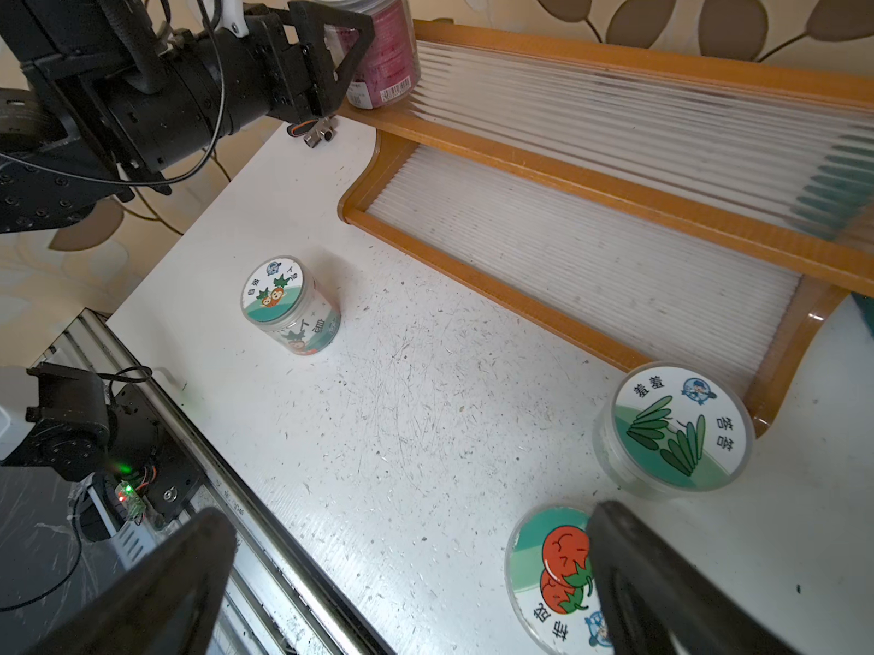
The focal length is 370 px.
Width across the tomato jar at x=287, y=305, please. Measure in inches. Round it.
3in.
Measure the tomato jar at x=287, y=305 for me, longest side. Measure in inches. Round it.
5in.
